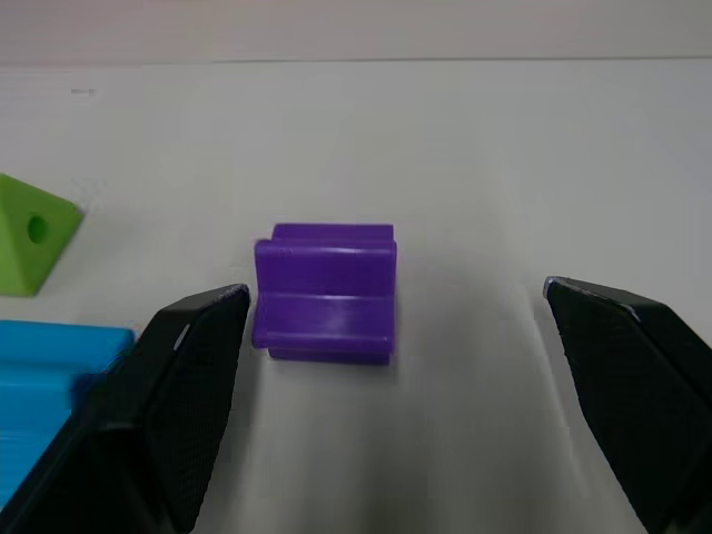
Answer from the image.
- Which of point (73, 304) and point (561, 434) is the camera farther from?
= point (73, 304)
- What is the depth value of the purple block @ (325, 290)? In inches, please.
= 3.6
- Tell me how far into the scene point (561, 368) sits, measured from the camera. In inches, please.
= 3.9
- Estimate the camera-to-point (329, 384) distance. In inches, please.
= 3.8
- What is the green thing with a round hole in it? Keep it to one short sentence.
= It's a green block with sloping sides.
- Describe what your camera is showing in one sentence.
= A purple block with a ridged shape sits on a pale surface between two black gripper fingers, with a green piece and part of a blue piece at the left.
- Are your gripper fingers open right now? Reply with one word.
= Yes
